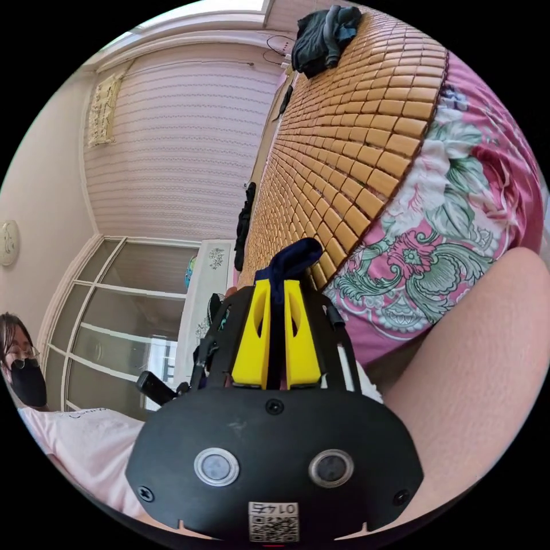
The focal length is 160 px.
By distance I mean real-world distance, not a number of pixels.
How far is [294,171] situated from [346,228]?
0.317 m

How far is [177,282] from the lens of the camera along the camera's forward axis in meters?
2.052

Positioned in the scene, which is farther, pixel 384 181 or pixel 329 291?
pixel 329 291

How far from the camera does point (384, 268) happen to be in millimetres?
141

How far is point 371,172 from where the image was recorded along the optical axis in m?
0.141

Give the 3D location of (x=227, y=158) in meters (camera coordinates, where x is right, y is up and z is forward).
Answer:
(-0.572, 1.448, 1.540)

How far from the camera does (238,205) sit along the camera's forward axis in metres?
2.041

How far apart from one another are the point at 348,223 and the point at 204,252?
227.0cm

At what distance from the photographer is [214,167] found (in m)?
1.580

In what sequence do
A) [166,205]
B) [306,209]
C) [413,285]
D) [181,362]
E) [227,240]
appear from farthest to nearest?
[227,240]
[166,205]
[181,362]
[306,209]
[413,285]

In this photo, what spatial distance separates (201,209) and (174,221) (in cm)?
45.8

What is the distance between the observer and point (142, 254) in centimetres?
195.2

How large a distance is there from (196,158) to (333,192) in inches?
81.11

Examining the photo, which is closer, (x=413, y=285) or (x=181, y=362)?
(x=413, y=285)

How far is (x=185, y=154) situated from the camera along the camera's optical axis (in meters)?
1.354

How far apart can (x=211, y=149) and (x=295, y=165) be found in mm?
1760

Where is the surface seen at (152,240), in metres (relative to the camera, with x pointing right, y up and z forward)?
(-1.910, 0.618, 2.019)

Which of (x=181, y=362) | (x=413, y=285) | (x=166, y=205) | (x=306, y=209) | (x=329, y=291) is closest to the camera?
(x=413, y=285)

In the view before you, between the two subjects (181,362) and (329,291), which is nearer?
(329,291)

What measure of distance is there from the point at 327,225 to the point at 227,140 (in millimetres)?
1995

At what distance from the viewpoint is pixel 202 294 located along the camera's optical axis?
1723mm

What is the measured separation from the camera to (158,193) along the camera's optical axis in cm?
159.3

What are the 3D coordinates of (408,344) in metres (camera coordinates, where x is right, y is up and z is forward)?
(0.150, -0.072, 0.135)
